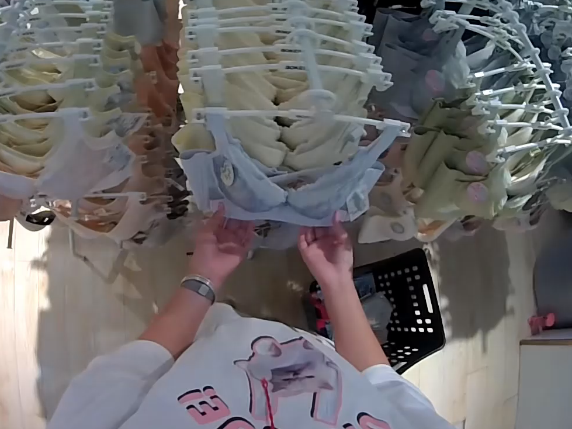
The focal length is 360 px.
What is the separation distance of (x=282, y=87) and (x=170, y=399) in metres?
0.468

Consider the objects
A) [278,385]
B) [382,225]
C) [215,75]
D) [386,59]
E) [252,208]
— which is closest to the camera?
[278,385]

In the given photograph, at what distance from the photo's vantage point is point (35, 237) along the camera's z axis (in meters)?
1.383

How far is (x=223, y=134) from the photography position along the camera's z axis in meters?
0.428

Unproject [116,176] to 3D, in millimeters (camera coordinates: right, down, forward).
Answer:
(-286, -64, 560)

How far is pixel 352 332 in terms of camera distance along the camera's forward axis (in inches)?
21.11

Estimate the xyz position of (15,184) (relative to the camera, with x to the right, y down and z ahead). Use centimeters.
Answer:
(-39.7, -4.1, 42.1)

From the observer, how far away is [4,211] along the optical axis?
2.575 ft

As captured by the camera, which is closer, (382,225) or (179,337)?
(179,337)

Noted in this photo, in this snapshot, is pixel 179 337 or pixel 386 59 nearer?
pixel 179 337

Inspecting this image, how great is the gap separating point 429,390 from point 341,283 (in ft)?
4.304

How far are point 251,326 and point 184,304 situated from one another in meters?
0.115

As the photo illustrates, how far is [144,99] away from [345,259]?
64.1 cm

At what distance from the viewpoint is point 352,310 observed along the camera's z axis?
0.557 m

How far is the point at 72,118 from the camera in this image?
0.380m

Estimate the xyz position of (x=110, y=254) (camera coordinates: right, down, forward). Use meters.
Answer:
(-0.766, 0.189, 1.447)

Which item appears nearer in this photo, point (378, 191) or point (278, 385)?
point (278, 385)

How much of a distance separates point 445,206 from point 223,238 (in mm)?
402

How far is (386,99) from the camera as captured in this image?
0.693 meters

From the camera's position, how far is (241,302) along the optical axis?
4.922 feet

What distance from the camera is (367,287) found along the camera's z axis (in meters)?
1.457

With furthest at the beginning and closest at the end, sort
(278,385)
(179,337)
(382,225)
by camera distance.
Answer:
1. (382,225)
2. (179,337)
3. (278,385)

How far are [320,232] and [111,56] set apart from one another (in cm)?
48.5
